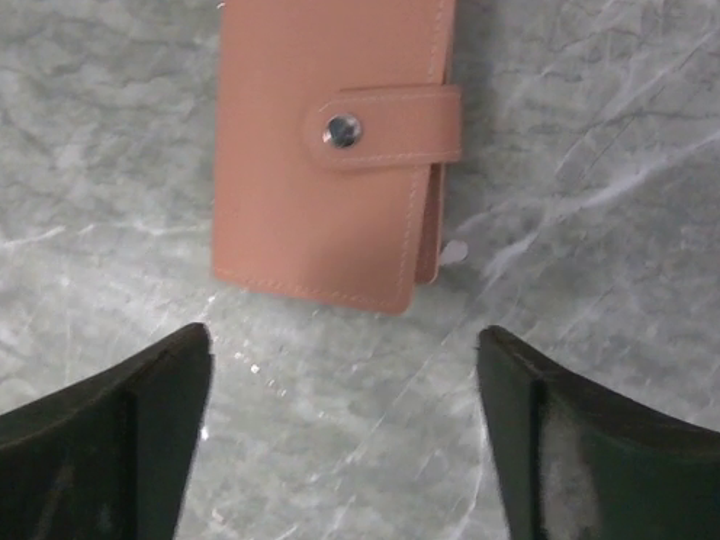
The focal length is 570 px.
**Question:** What's the distance from my viewpoint to the point at (571, 199)? A rough figure will do.
**Answer:** 176 millimetres

**Question:** What's the distance from my viewpoint to the point at (145, 529)? A rough figure will do.
**Answer:** 106 millimetres

**Question:** What's the distance from my viewpoint to the point at (478, 22)? A rough figure will do.
**Answer:** 174 millimetres

**Question:** What's the distance from my viewpoint to the point at (462, 44)? A rough figure will do.
**Answer:** 177 millimetres

**Question:** What's the distance from my viewpoint to the point at (318, 228)? A rough figure will do.
**Answer:** 176 millimetres

